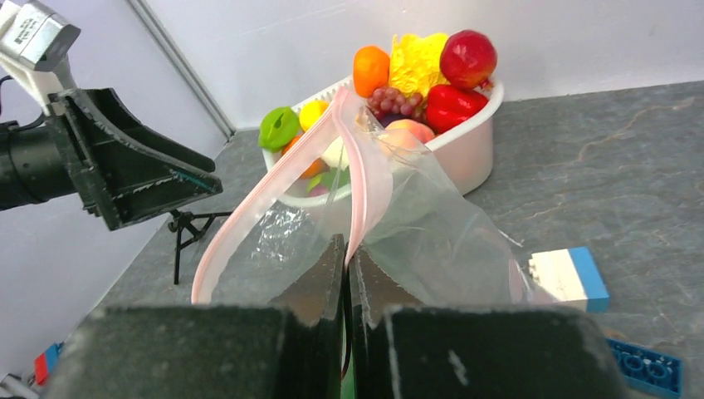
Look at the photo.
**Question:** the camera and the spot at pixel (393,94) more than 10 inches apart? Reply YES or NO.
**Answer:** YES

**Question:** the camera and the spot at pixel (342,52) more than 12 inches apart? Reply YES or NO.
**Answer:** YES

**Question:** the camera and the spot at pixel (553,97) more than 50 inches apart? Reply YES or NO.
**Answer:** NO

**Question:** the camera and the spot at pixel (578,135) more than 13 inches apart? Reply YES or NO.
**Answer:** YES

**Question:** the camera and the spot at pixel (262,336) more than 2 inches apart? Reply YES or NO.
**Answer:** NO

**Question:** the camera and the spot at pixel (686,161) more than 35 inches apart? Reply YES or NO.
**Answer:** NO

